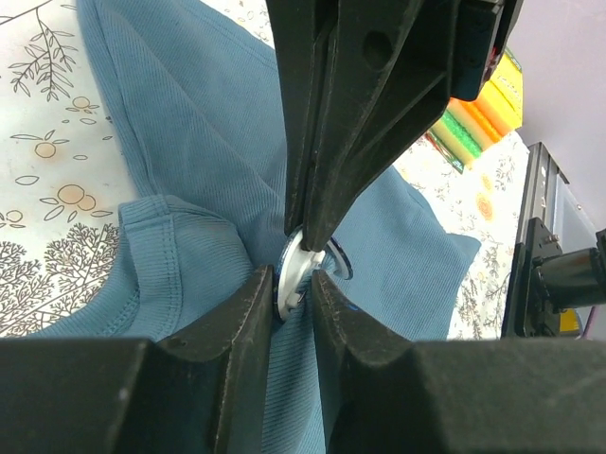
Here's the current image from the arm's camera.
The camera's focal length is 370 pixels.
The cloth at [201, 125] lies to the gripper's left.
The cloth at [201, 125] has a depth from the camera of 20.2 centimeters.
